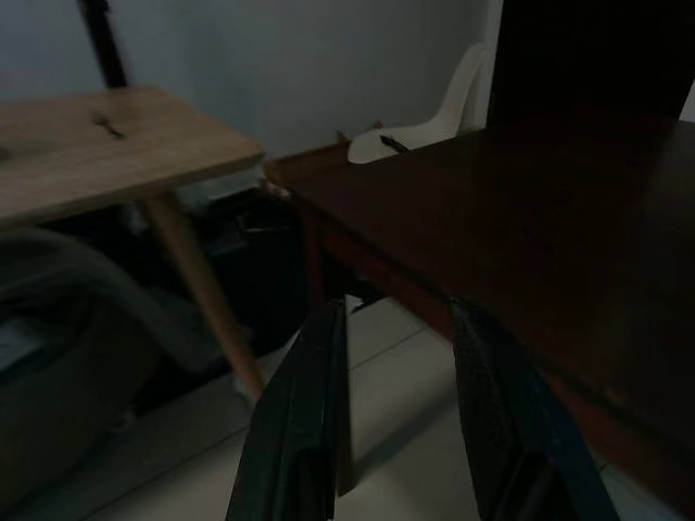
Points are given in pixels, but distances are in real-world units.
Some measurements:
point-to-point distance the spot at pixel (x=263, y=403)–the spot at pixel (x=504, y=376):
1.7 inches.
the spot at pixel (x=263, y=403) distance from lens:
2.9 inches.
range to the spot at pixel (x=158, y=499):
33.8 inches.
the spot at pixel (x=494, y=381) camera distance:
3.0 inches.
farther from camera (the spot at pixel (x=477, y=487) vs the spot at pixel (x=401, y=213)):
The spot at pixel (x=401, y=213).
